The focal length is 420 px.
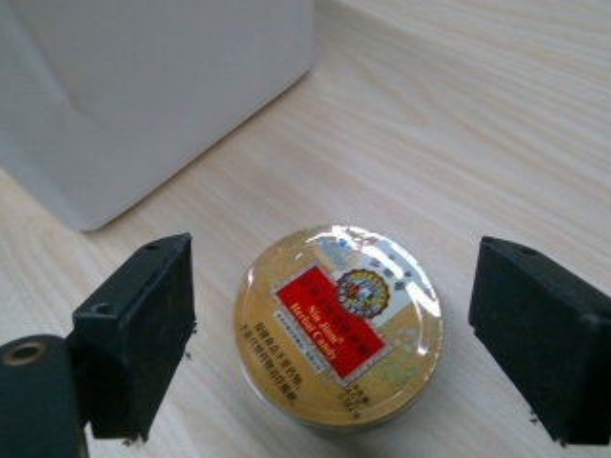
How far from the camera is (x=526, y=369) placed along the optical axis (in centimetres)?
8.1

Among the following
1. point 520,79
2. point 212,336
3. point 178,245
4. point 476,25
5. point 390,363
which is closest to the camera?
point 178,245

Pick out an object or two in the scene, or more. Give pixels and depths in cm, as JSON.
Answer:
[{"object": "tin", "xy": [337, 317], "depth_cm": 13.7}]

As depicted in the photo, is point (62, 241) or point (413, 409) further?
point (62, 241)

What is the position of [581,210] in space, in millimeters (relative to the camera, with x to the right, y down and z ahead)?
(121, -8, 185)

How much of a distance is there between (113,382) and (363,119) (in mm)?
184

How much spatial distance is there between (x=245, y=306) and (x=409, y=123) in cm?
13.4

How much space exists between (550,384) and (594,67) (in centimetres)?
22.9

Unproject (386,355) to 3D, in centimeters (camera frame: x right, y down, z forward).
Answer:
(2.5, 3.9, 13.0)

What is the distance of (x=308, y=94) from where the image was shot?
230 mm

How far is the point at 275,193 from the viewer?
0.639 feet

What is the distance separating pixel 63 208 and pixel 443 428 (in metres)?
0.166

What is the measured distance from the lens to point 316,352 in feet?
0.429

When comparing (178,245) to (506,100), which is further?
(506,100)

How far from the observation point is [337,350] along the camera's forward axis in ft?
0.430

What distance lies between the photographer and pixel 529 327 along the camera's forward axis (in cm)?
8.0

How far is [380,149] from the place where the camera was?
0.207m

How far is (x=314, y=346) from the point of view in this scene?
132 mm
